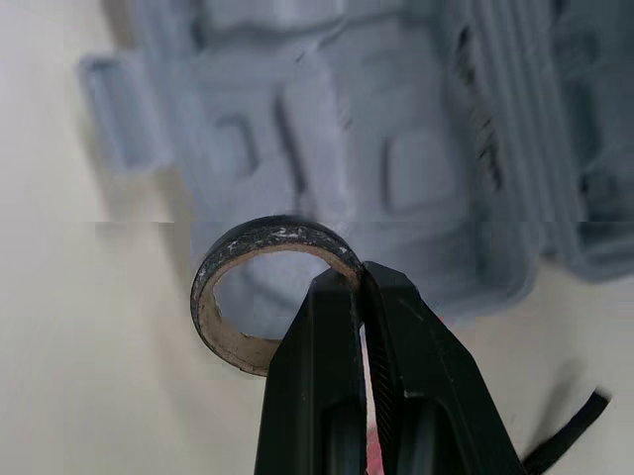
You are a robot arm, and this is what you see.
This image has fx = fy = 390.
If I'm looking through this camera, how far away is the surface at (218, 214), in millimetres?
Around 140 mm

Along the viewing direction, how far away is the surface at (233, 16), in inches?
Around 5.2 in

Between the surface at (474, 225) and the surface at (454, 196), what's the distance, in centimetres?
Around 1.3 cm

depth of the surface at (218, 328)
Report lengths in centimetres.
Around 8.4 cm

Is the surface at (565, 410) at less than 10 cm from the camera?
No

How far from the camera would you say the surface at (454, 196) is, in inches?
Around 5.7 in

